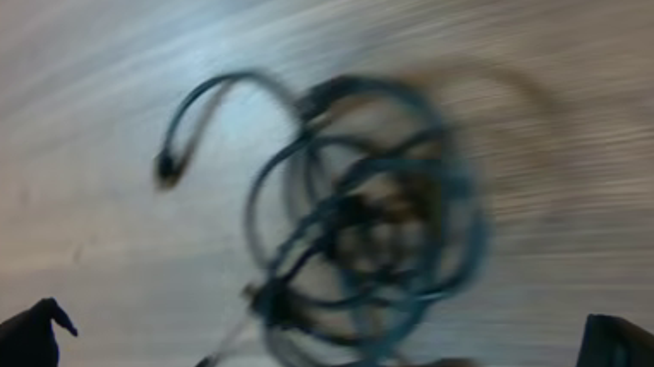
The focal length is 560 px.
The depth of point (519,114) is 0.285m.
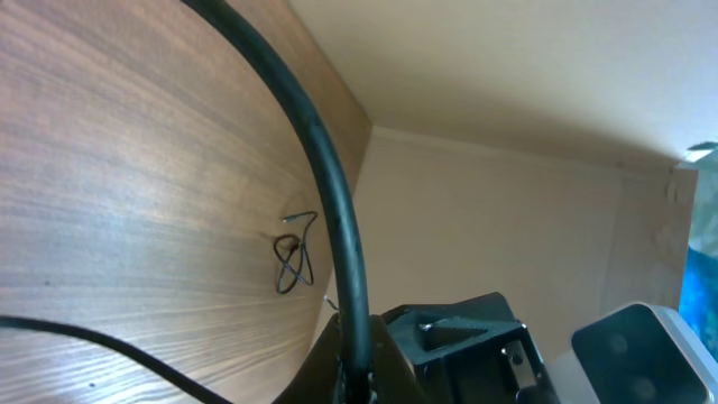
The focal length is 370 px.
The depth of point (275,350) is 0.810m.
